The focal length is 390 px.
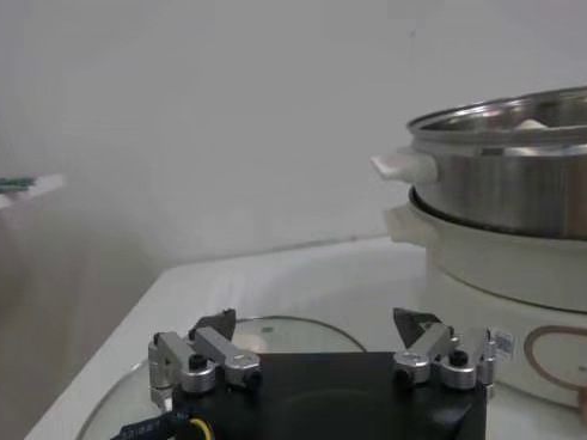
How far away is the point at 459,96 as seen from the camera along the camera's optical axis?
0.630 meters

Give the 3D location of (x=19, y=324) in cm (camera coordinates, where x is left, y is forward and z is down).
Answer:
(57.3, 81.5, 21.9)

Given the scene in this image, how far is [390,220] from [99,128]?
1.776 feet

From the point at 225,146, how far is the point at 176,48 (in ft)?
0.562

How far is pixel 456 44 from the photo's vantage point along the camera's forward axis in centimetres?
60.6

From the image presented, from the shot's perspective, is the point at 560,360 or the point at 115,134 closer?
the point at 560,360

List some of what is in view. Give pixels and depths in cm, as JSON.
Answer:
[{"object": "cover", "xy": [292, 335], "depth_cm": 45.5}, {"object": "steamer", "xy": [555, 181], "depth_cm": 24.2}]

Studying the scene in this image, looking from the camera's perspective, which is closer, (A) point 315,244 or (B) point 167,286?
(B) point 167,286

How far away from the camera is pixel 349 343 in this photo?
422 millimetres

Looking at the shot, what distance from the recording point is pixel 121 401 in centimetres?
40.2

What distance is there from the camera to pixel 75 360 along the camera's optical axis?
837 mm

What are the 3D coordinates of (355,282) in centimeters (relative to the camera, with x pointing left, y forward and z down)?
(-8.9, 56.2, 9.0)

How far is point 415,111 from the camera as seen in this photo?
642mm

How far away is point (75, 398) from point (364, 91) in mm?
575

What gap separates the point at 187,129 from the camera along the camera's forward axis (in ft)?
2.200

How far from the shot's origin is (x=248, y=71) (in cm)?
63.6

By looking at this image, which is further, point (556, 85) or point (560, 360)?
point (556, 85)

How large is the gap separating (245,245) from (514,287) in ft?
1.671
